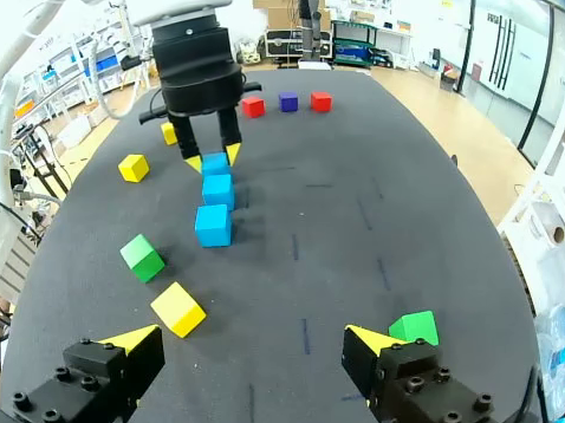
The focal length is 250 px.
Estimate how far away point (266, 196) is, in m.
0.289
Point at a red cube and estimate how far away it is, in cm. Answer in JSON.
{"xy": [252, 105], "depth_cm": 39.5}
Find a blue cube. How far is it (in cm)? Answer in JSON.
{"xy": [213, 217], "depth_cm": 23.5}
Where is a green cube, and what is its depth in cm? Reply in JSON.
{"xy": [142, 259], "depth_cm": 21.4}
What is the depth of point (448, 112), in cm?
204.4
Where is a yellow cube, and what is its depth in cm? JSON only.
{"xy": [176, 308], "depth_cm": 18.3}
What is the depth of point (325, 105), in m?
0.405
